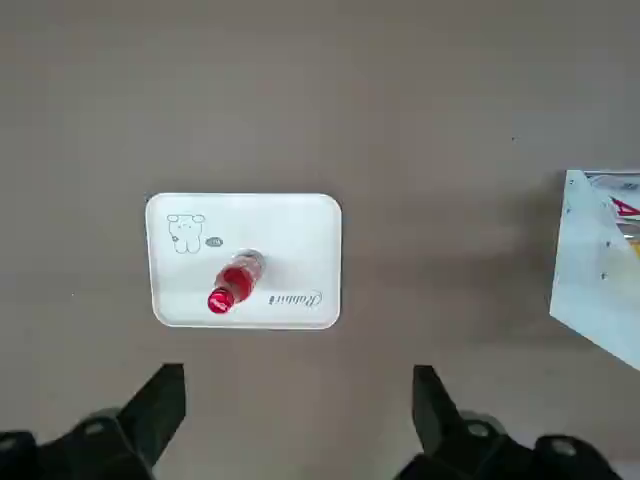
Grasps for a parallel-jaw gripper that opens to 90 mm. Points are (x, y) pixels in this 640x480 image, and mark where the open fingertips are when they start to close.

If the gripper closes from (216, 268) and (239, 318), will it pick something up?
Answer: Yes

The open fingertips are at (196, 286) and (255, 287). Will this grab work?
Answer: Yes

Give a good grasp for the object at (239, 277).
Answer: [[213, 277], [246, 304]]

